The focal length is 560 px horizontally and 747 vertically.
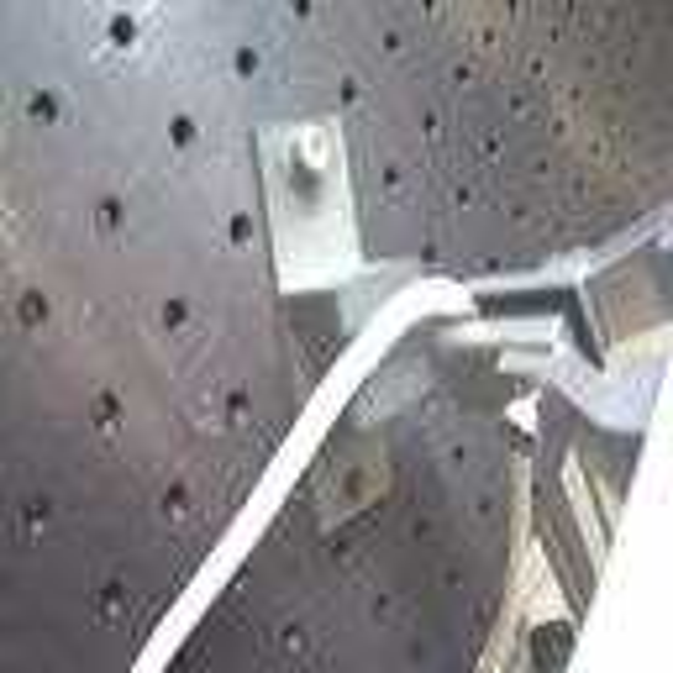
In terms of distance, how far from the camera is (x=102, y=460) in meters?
0.12

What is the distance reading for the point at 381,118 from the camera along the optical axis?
6.59 inches

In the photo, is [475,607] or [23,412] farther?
[475,607]

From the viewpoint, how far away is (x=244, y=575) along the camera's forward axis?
144 millimetres

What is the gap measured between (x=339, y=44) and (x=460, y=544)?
0.14m

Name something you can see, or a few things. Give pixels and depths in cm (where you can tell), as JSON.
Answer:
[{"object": "black perforated board", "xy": [107, 239], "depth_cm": 11.9}, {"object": "fixture", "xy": [339, 276]}, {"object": "cable", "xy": [297, 444]}]

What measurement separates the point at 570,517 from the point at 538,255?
162mm

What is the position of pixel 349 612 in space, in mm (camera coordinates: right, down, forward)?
(3, 64, 164)

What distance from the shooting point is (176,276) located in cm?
13.0

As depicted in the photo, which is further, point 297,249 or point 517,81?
point 517,81

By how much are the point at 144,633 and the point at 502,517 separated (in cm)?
14.1

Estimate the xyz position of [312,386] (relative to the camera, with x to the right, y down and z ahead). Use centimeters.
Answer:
(-0.8, 0.9, 14.9)

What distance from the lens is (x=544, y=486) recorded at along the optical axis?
0.23 meters

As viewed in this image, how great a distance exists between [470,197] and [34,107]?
0.472 feet

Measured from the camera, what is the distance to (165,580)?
12.9 cm

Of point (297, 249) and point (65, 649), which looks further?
point (297, 249)

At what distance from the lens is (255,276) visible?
14.3 centimetres

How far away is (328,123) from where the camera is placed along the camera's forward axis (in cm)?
15.2
